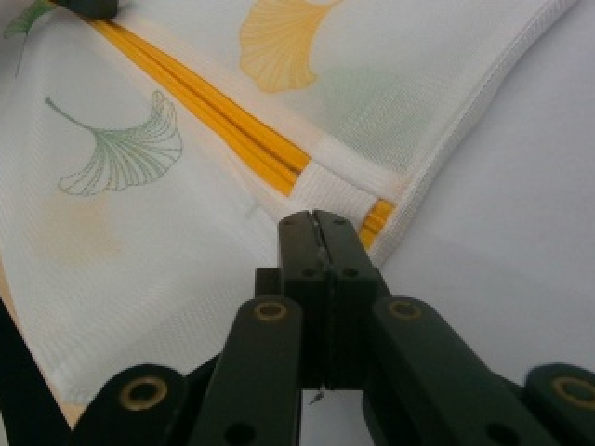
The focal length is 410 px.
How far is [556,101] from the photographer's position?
99 millimetres

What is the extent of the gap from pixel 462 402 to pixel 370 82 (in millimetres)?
95

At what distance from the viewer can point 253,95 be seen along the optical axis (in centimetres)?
14.2

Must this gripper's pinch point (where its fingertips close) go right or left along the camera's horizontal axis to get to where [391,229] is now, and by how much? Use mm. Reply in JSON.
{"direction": "right", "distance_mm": 19}

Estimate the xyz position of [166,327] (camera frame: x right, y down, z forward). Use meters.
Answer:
(-0.035, 0.028, 0.105)

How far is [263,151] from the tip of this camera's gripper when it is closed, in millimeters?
39

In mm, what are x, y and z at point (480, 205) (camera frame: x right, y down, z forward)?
(44, -4, 99)

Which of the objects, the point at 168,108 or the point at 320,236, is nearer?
the point at 320,236

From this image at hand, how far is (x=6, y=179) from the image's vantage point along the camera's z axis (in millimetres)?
181

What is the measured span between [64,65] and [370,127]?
0.162 metres

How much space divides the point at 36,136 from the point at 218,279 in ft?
0.447

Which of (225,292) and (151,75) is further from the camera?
(151,75)

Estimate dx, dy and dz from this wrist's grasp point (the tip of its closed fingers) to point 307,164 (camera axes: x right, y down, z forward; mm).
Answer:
(-1, -23, 2)

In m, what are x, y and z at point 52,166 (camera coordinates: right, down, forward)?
(-0.106, -0.025, 0.170)

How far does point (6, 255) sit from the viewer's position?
0.171 m

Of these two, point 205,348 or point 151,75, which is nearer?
point 205,348

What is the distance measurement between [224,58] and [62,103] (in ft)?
0.278

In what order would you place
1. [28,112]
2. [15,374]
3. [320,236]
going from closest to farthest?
[320,236] → [28,112] → [15,374]

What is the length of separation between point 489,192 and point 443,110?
0.025m

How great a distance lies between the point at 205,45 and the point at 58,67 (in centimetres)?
9.0

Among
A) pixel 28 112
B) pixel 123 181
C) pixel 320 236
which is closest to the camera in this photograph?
pixel 320 236

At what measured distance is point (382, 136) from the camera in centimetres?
11.6

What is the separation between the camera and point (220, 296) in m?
0.103

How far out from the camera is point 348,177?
103 mm

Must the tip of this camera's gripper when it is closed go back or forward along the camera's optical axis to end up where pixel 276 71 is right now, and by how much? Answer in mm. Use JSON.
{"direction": "forward", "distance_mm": 25}

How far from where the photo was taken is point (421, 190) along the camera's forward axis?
106 mm

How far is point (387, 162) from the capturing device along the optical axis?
0.111 meters
